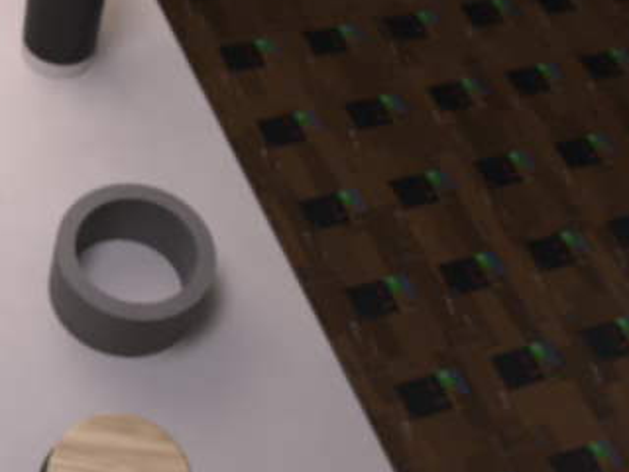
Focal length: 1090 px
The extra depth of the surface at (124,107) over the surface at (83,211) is 118 mm.
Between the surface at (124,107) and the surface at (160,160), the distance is 52 mm.
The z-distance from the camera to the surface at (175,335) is 665 mm.
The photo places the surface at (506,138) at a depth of 1921 mm.
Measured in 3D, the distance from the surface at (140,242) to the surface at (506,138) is 1293 mm.
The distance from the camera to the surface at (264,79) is 1838 mm.
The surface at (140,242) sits 712 mm from the camera.
